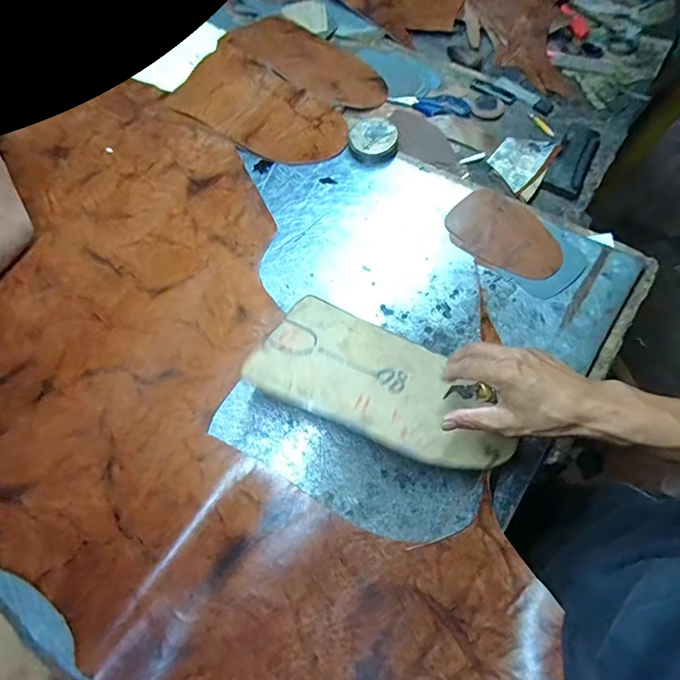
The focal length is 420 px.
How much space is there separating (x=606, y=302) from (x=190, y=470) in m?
0.546

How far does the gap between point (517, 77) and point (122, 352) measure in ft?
2.745

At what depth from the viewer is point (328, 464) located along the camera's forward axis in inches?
19.15

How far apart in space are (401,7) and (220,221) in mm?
601

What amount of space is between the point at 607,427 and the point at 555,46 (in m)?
0.803

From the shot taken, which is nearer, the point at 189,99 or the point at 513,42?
the point at 189,99

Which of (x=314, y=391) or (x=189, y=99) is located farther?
(x=189, y=99)

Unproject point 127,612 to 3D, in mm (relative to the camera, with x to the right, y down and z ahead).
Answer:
(-201, 257, 399)

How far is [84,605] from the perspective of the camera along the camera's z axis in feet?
1.328

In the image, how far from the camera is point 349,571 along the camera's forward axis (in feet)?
1.440

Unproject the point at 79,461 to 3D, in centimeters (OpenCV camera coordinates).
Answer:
(-30.3, 14.1, 49.2)

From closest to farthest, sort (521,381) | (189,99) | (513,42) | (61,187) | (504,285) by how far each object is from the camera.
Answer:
(521,381), (504,285), (61,187), (189,99), (513,42)

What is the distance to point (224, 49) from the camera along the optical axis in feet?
2.446

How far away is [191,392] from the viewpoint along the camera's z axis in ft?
1.724

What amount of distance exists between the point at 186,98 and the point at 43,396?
51.7cm

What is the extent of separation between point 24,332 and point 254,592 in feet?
1.442

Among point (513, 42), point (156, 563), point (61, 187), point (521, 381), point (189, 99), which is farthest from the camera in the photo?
point (513, 42)

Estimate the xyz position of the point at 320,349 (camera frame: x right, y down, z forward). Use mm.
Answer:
(-24, 11, 506)

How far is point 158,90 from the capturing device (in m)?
0.715

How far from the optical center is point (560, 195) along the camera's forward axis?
25.37 inches

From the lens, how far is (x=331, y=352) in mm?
504

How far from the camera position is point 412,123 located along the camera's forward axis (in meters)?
0.711

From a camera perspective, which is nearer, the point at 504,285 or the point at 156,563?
the point at 156,563
